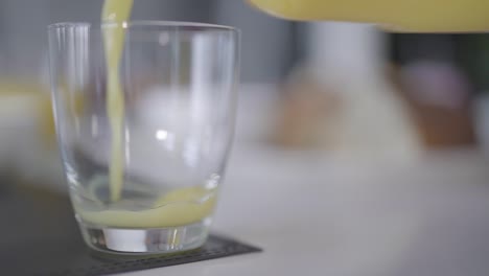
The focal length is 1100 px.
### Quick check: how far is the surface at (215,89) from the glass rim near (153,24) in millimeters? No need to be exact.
42

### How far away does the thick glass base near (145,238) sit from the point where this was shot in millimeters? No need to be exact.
475

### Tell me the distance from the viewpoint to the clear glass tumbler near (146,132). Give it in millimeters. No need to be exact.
502

